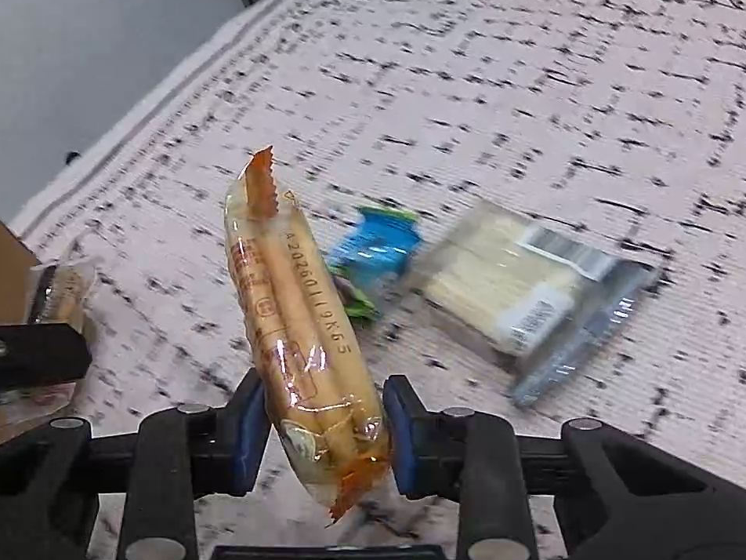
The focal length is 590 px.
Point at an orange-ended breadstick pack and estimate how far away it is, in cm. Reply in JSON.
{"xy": [322, 401], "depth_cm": 11.6}
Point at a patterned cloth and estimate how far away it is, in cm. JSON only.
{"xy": [727, 125], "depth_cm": 21.7}
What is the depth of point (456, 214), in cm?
25.2
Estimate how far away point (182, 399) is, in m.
0.248
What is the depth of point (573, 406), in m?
0.171
